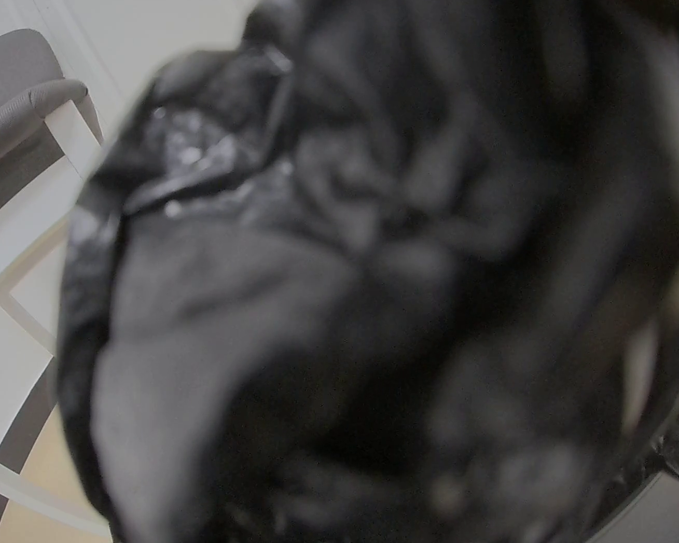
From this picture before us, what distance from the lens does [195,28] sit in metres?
0.300

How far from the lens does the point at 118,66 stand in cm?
30.6

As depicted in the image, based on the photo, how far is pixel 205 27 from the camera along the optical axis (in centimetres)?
30.3

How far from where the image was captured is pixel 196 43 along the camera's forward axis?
318 mm

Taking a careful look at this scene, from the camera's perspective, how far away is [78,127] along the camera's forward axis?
0.397 ft

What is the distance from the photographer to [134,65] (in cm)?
31.3

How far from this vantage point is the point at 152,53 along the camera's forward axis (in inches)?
12.19

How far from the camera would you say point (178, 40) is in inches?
12.07
